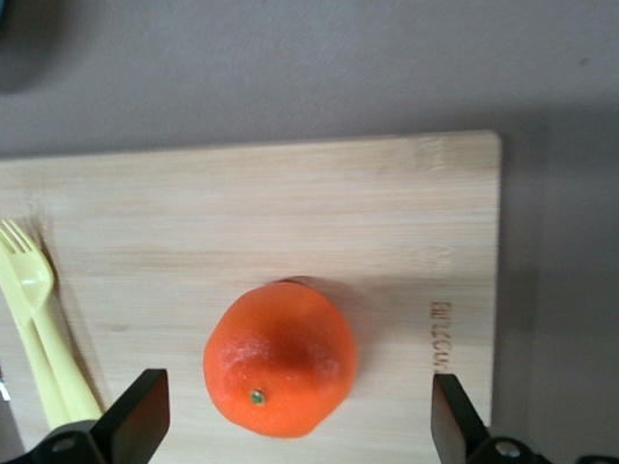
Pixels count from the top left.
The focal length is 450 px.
quick check: the orange seen at <281, 360> or the yellow fork seen at <27, 293> closer to cam? -> The orange
Need depth of the spot at pixel <106, 343> from the camera. Use centimeters. Say it as you would aloud. -> Twenty-nine centimetres
Which has more distance from the camera: the spot at pixel <334, 320> or the spot at pixel <280, 443>? -> The spot at pixel <280, 443>
How far away does the spot at pixel <10, 64> sit from the point where this was shot (centimeters)? Say it as you would aloud. -> Twenty-six centimetres
How far off is the spot at pixel <147, 52> from whoever took this picture (centimeters)? Say it as you would aloud. -> Twenty-four centimetres
Depth reading at the spot at pixel <195, 120> (centimeters)? Say it as you would aloud. -> Twenty-five centimetres
Distance of the spot at pixel <111, 221> from the lens (centimeters)? Say it as you would aloud. -> Twenty-six centimetres
